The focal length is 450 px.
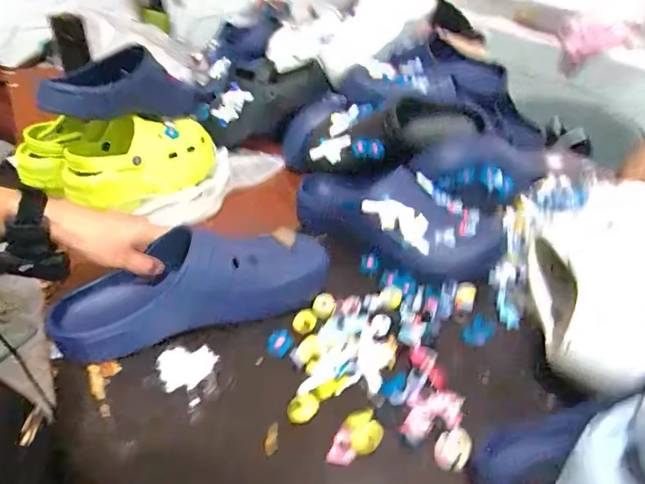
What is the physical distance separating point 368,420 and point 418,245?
0.797 feet

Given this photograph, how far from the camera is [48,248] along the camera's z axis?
0.452m

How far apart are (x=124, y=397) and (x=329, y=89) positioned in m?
0.611

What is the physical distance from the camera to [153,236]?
492mm

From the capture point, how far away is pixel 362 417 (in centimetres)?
41.6

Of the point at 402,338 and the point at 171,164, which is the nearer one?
the point at 402,338

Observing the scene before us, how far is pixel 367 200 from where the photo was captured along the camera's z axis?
594mm

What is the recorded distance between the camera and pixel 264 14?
2268 mm

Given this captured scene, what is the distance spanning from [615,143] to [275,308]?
3.988 ft

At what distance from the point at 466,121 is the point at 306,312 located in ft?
1.305

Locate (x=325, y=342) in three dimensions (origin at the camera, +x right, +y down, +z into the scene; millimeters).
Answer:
(3, 106, 476)

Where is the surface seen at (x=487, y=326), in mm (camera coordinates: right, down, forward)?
(194, 99, 529)

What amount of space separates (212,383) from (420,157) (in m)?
0.435

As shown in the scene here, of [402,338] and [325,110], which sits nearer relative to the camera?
[402,338]

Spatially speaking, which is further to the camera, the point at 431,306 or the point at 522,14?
the point at 522,14

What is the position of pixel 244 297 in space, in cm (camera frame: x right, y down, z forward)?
(-8.7, 6.3, 50.5)

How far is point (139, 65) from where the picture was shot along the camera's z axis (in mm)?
738

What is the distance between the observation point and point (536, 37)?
1580mm

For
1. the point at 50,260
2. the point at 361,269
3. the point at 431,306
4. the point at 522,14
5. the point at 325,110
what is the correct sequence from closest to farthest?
the point at 50,260 → the point at 431,306 → the point at 361,269 → the point at 325,110 → the point at 522,14

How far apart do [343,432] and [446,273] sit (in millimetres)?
255

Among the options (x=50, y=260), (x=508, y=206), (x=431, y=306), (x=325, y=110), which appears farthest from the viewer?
(x=325, y=110)

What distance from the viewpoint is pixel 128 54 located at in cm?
72.6

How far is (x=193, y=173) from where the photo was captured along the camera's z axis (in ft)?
2.420
